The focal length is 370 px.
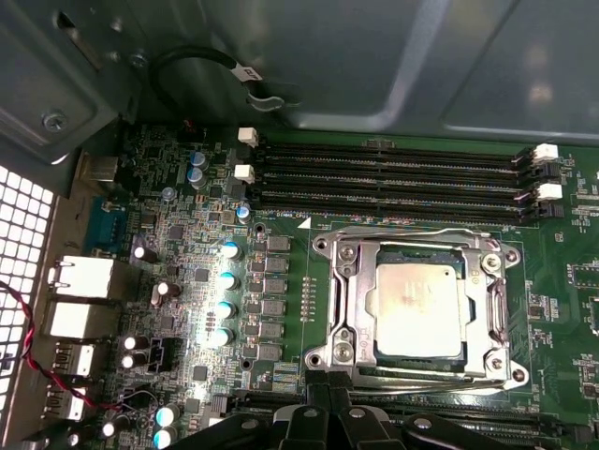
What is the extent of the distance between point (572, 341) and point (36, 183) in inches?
9.73

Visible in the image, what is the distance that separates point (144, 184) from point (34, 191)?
57 mm

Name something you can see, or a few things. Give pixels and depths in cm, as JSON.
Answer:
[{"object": "cpu cover", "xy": [348, 300], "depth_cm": 17.5}]

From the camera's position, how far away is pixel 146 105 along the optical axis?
0.610 ft

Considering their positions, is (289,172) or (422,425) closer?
(422,425)

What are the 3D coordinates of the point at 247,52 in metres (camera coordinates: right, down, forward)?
(-0.022, -0.074, 0.154)

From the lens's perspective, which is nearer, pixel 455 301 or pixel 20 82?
pixel 20 82

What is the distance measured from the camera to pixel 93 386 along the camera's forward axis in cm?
16.5

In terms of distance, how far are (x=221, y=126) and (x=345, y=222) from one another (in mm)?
87

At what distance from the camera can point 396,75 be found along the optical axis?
161 millimetres

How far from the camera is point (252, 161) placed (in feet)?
0.608

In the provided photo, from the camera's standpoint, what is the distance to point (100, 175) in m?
0.172

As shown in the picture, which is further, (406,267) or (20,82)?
(406,267)

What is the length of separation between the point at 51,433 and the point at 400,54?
0.715 feet

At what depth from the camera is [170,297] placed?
18.3cm

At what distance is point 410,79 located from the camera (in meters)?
0.160

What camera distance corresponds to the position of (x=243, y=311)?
18.0 centimetres

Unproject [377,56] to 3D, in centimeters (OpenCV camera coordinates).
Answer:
(3.2, -7.1, 15.2)
